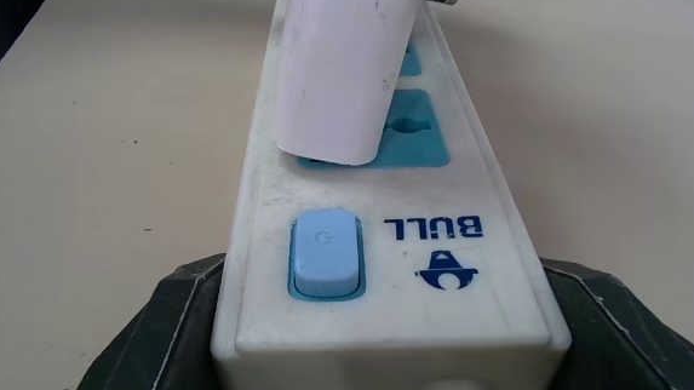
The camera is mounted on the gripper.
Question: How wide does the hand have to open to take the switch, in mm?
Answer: 12 mm

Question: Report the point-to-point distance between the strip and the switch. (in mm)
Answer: 11 mm

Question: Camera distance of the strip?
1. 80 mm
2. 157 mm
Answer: 1.

